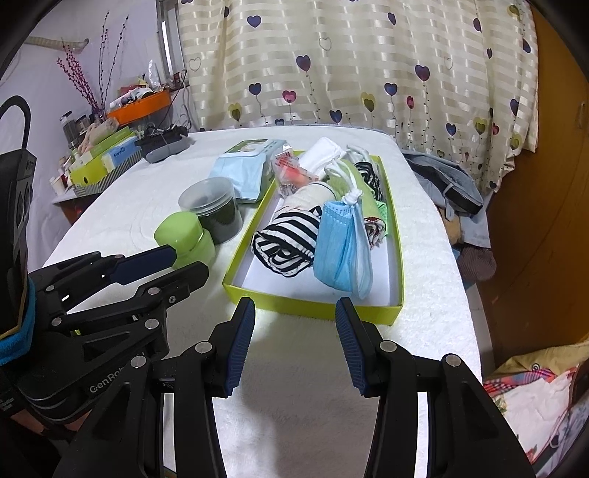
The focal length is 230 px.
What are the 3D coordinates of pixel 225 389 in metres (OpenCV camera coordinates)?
(-0.023, 0.049, 0.064)

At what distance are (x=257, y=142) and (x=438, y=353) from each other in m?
0.364

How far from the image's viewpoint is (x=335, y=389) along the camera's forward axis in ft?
0.479

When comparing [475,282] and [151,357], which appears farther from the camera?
[475,282]

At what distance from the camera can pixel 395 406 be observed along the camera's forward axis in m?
0.048

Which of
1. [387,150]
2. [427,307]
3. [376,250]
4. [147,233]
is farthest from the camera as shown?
[387,150]

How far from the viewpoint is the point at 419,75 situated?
0.544 metres

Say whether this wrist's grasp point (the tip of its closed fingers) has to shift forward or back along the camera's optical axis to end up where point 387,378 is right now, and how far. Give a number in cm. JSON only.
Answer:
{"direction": "back", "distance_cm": 6.5}

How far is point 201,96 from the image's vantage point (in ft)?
1.999

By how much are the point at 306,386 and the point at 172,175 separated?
1.577 ft

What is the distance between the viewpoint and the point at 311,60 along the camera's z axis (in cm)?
56.5

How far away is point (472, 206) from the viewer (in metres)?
0.493

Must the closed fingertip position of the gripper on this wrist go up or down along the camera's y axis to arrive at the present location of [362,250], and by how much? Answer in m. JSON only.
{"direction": "up", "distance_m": 0.033}

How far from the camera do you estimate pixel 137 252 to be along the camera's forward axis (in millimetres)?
273

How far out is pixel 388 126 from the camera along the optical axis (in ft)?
2.228

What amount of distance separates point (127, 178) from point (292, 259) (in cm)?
57.7

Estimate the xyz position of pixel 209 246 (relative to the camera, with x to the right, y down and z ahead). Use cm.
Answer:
(-9.0, 0.0, 23.3)

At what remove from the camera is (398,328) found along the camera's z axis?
6.87 inches

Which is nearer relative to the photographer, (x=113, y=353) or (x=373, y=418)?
(x=113, y=353)

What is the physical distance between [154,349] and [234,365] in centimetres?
3.8

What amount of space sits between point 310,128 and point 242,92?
0.323 meters

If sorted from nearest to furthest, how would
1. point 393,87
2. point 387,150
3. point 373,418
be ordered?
point 373,418 < point 387,150 < point 393,87

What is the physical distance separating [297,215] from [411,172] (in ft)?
0.971

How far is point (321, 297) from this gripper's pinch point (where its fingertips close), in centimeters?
8.0

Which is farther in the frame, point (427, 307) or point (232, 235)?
point (232, 235)

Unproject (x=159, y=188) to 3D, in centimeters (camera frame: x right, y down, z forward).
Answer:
(-28.0, -12.2, 40.4)

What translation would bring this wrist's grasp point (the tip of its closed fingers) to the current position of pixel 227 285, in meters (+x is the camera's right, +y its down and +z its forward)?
(-0.057, -0.003, 0.055)
